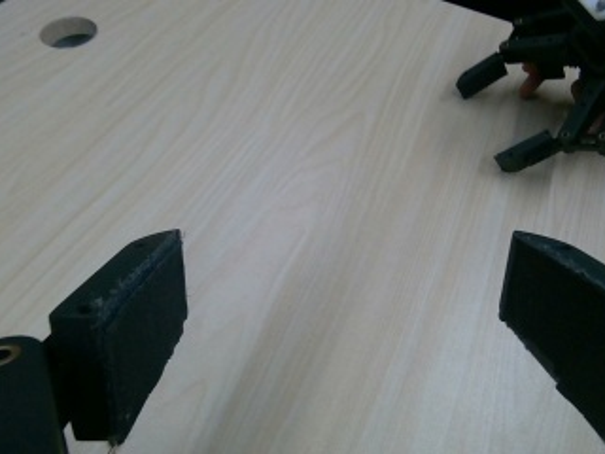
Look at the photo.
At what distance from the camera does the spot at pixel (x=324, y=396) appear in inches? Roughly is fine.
9
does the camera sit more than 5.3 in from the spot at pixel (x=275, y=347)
yes
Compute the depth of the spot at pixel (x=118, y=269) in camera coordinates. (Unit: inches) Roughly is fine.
3
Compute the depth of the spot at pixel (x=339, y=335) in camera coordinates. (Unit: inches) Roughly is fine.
10
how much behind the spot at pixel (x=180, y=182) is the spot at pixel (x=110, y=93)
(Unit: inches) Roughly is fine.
2
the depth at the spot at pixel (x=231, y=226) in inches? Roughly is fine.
11
